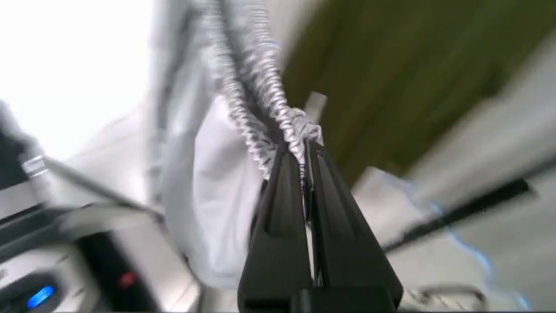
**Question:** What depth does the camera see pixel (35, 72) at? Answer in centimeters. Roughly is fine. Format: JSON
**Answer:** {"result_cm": 115}

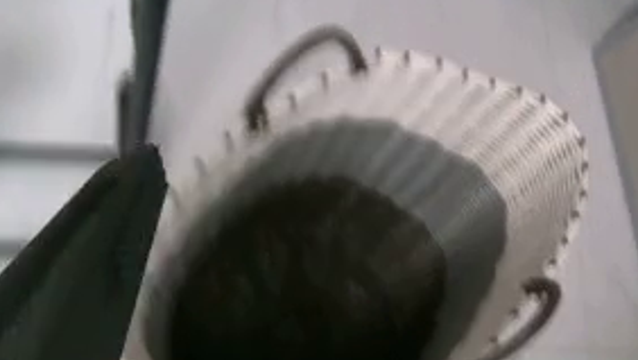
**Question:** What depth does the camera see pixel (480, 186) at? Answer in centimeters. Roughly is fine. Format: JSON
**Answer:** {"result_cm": 95}

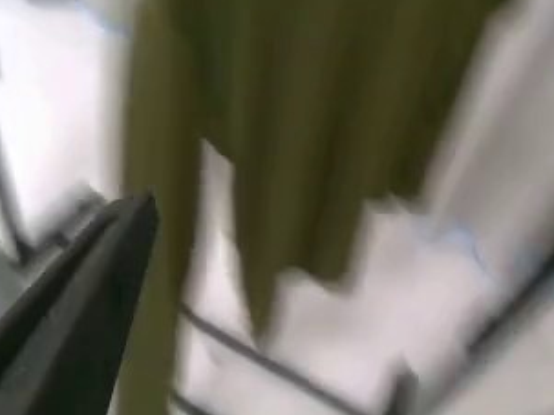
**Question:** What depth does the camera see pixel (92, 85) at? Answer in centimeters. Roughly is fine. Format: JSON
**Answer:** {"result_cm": 146}

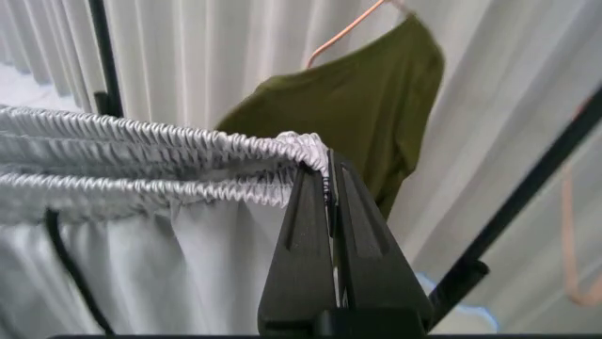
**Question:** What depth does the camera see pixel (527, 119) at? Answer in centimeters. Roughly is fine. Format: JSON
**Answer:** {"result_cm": 86}

